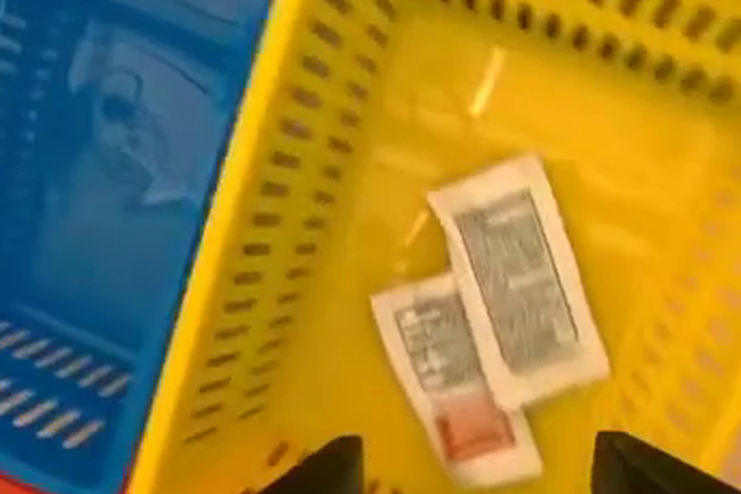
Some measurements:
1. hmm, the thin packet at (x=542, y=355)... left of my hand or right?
Right.
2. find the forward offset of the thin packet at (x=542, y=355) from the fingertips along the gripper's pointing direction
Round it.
7 cm.
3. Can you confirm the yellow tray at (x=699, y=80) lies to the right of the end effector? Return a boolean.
True
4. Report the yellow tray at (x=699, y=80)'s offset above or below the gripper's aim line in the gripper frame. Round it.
Up: 6 cm.
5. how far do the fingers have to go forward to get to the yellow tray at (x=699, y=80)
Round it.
7 cm.
